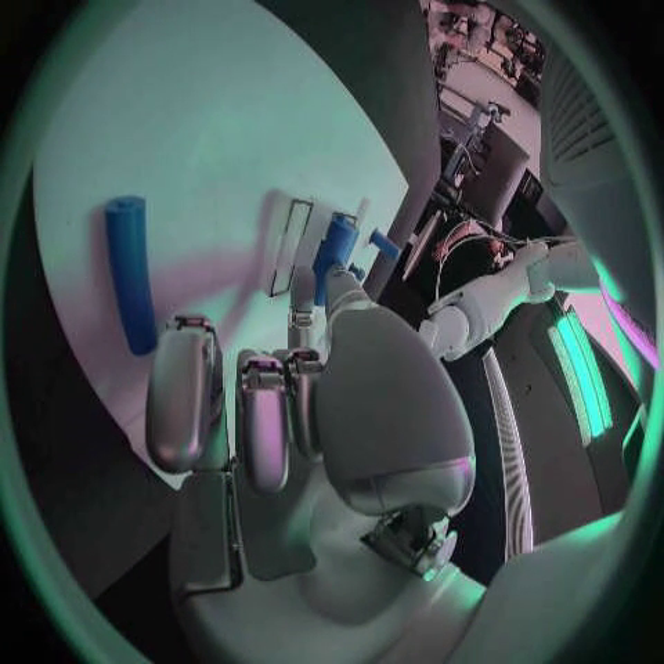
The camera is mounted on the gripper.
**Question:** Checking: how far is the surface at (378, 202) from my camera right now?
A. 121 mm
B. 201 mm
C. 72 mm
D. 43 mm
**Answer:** B

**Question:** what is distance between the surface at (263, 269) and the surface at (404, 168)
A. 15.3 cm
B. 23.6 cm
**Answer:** B

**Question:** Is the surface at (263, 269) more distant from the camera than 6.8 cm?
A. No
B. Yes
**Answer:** B

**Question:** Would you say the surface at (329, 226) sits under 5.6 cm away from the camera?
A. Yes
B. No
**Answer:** B

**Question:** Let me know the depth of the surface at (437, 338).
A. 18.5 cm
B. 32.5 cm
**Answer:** B

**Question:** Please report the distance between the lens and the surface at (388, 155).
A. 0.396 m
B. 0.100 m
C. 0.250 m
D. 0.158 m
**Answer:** D

